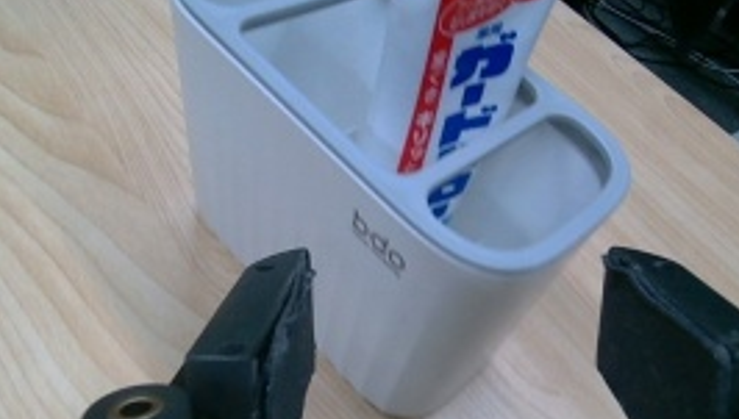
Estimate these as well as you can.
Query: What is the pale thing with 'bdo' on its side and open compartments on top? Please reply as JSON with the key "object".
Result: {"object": "holder"}
Query: Taking depth into account, what's the distance between the nearby grey holder at (376, 262) and the spot at pixel (665, 206) (m)?
Result: Around 0.238 metres.
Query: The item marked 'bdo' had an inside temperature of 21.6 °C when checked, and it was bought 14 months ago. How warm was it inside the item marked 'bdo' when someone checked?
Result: 21.6 °C
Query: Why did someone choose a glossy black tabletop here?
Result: It's actually light wood-grain, not black.
Query: How far does the nearby grey holder at (376, 262) lie from the point of view of this shot (m)?
Result: Around 0.169 metres.
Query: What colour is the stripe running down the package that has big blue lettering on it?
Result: The stripe is red.
